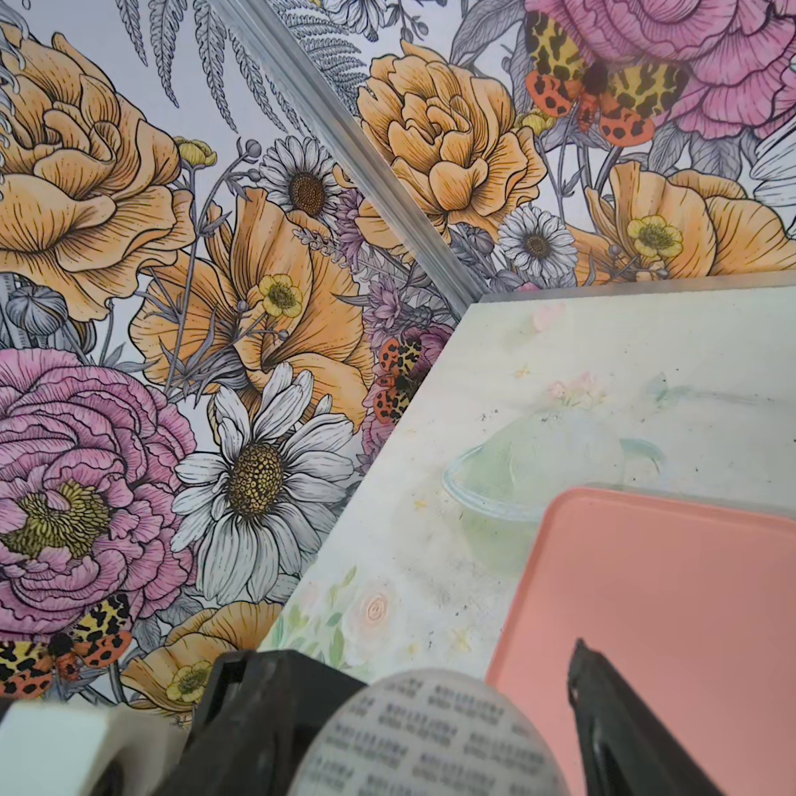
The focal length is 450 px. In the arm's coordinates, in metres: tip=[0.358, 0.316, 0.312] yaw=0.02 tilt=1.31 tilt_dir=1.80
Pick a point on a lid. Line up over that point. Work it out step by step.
Lid: at (428, 745)
Going straight down, the gripper lands at: (437, 670)
Offset right in the image ≈ 0.003 m
Offset up in the image ≈ -0.014 m
Image right, in the arm's axes = (cos(yaw), sin(yaw)) = (cos(0.02), sin(0.02)) = (1.000, 0.020)
Image up, in the arm's axes = (-sin(yaw), cos(yaw)) = (-0.020, 1.000)
Move = offset right × image right + offset up × image up = 0.003 × (1.000, 0.020) + (-0.014) × (-0.020, 1.000) = (0.003, -0.014) m
Target = tip + move = (0.358, 0.316) + (0.003, -0.014) = (0.361, 0.302) m
Length of the move = √(0.003² + (-0.014)²) = 0.014 m
Already lined up (within 0.02 m)? 0.014 < 0.02, so yes
